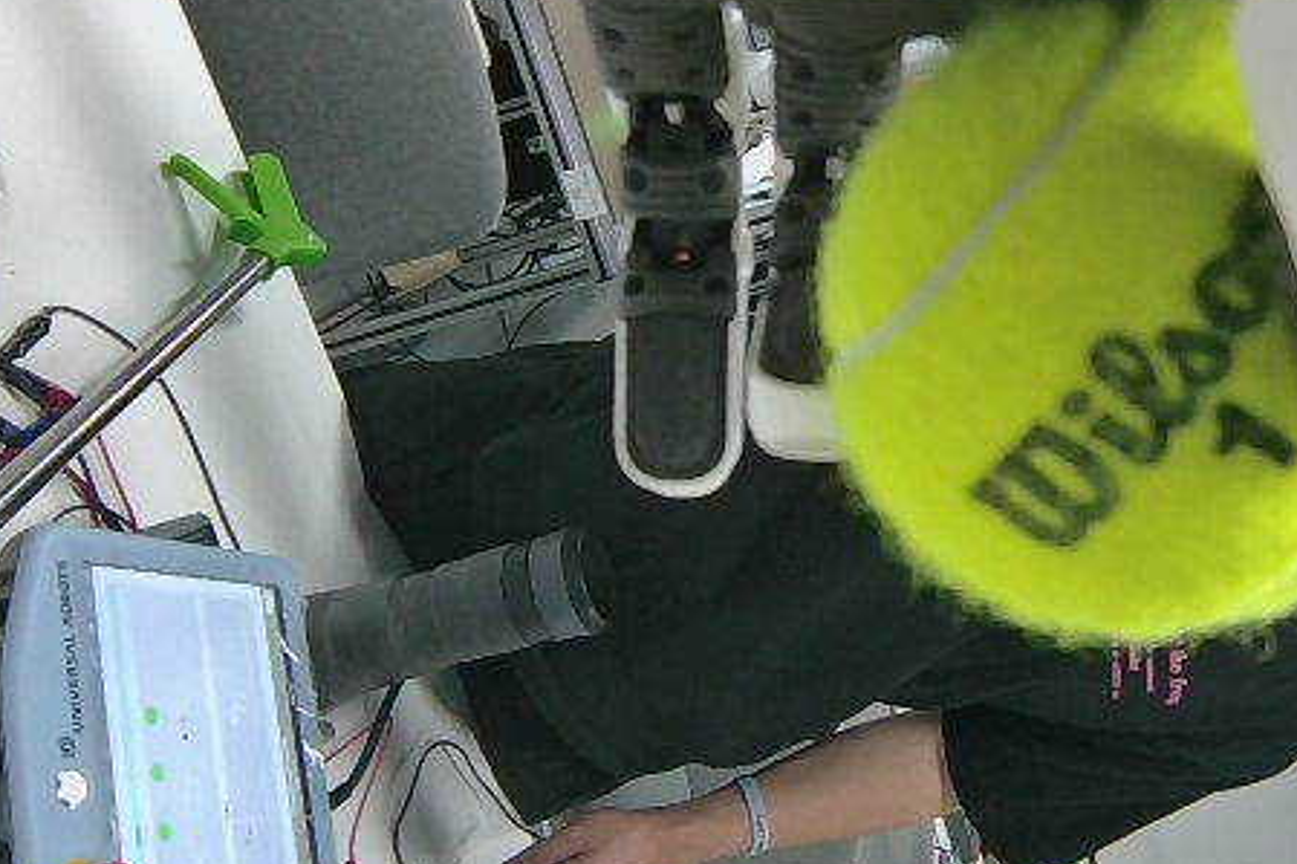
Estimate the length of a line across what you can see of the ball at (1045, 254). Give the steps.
True size: about 5.2 cm
Edges: (990, 19), (1135, 641)
Apparent size = sqrt((1135 - 990)^2 + (641 - 19)^2) = 639 px
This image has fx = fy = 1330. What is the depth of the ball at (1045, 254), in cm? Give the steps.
Distance from the camera = focal length * true size / apparent size = 1330 * 5.2 / 639 = 10.8 cm
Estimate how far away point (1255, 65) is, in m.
0.080
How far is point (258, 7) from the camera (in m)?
1.125
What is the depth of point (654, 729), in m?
1.090
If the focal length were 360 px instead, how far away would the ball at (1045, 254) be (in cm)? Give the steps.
Distance from the camera = focal length * true size / apparent size = 360 * 5.2 / 639 = 2.9 cm
